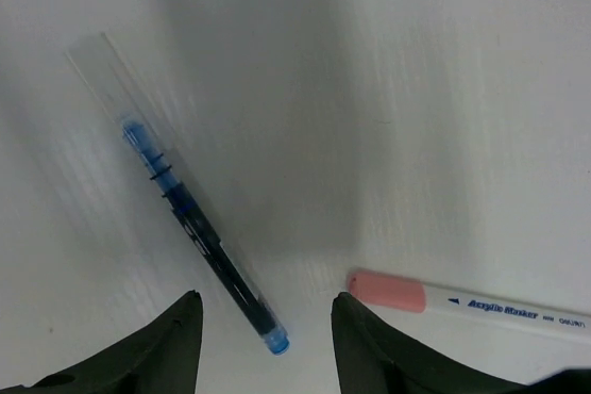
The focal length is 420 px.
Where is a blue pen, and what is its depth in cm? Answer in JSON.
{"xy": [187, 211], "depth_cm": 16.2}
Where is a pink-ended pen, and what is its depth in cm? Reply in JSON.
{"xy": [371, 288], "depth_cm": 17.7}
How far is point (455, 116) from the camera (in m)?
0.155
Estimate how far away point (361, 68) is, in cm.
14.8
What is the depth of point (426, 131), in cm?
15.7
